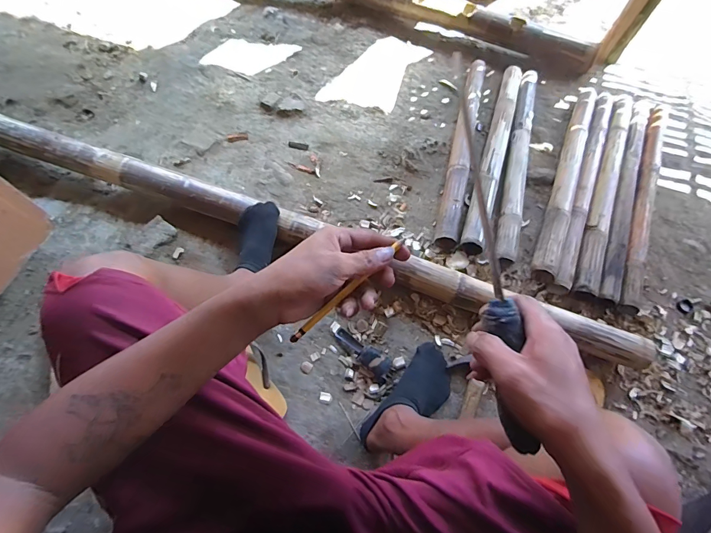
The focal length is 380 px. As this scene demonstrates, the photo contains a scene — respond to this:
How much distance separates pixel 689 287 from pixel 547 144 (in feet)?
1.64

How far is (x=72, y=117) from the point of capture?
3.515 feet

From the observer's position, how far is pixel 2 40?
3.819 ft

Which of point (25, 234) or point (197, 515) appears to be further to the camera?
point (25, 234)

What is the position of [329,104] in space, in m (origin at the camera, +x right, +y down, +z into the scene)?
(-0.075, -0.474, 1.109)

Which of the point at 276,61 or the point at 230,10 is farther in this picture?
the point at 230,10

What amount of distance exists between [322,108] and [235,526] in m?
1.02

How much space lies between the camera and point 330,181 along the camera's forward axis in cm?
100.2

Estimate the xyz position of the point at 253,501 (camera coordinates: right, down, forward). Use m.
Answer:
(-0.113, 0.258, 0.412)

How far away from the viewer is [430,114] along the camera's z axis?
3.657 ft

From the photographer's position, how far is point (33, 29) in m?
1.21

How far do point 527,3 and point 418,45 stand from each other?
1.534 feet

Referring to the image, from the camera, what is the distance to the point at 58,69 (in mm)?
1137

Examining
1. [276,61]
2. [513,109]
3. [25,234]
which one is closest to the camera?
[25,234]

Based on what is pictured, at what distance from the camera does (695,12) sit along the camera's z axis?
147.9 cm

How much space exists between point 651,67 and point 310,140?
1127 millimetres

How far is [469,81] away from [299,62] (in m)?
0.52

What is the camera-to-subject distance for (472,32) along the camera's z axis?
117.9cm

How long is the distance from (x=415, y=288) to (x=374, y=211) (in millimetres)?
243

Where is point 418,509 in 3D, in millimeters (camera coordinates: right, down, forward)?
(66, 251, 387)

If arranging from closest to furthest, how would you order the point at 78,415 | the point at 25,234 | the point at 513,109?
1. the point at 78,415
2. the point at 25,234
3. the point at 513,109

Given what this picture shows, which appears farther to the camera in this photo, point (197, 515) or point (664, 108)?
point (664, 108)

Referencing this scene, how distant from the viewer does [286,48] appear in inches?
47.28
